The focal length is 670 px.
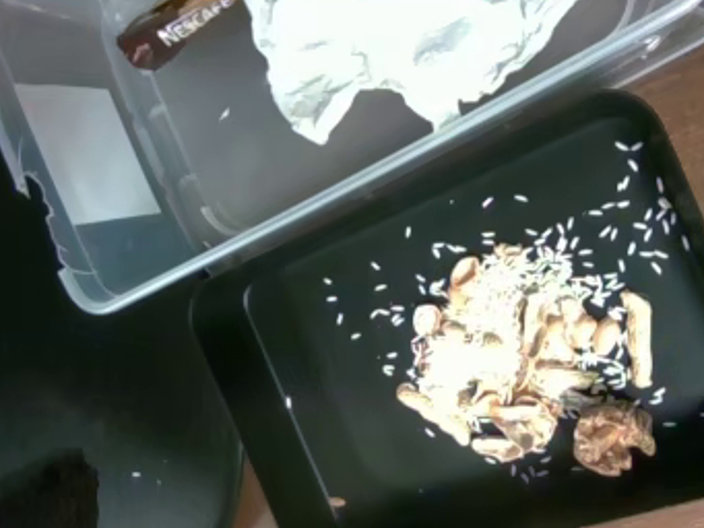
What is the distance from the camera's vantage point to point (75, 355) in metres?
0.489

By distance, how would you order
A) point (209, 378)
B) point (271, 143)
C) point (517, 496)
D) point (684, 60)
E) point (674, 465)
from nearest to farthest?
point (684, 60)
point (674, 465)
point (517, 496)
point (271, 143)
point (209, 378)

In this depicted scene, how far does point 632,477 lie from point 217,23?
33.9 centimetres

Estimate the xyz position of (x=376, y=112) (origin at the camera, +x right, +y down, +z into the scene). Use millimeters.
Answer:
(14, -82, 362)

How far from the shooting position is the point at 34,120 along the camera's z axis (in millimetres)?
352

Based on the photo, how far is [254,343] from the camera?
1.385ft

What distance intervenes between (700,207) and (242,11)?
0.271 meters

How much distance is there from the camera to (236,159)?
40.5 centimetres

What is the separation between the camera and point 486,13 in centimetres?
30.6

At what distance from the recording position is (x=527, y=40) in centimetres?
30.8

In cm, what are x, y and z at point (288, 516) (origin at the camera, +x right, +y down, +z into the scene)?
(-3.6, 14.7, 40.0)

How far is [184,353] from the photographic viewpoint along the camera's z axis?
1.468 ft

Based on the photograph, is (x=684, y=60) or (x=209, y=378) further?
(x=209, y=378)

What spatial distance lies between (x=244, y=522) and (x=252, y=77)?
285mm

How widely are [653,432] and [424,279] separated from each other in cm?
14.1

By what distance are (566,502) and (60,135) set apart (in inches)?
12.97

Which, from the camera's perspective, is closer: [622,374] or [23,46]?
[622,374]

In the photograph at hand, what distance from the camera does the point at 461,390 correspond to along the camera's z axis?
1.191 ft

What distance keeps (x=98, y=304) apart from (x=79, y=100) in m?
0.127

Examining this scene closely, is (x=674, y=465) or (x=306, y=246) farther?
(x=306, y=246)

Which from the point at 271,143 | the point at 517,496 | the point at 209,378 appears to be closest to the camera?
the point at 517,496

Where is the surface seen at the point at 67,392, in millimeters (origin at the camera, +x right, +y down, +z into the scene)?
(-201, 91, 498)

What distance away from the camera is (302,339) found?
409mm
